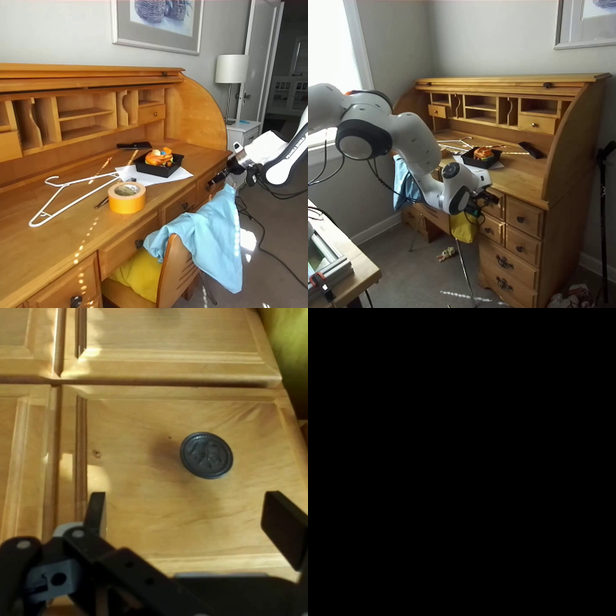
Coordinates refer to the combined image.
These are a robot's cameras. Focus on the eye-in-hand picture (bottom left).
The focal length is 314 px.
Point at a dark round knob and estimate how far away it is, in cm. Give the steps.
Position in the image: (206, 455)
Opposite edges: (180, 455), (232, 455)
Size in the image = 232 - 180 = 52 px
True size ≈ 3.1 cm
Depth = focal length * true size / size in the image = 314 * 3.1 / 52 = 18.7 cm
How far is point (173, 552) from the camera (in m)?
0.17
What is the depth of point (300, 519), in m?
0.13
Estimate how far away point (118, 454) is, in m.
0.20
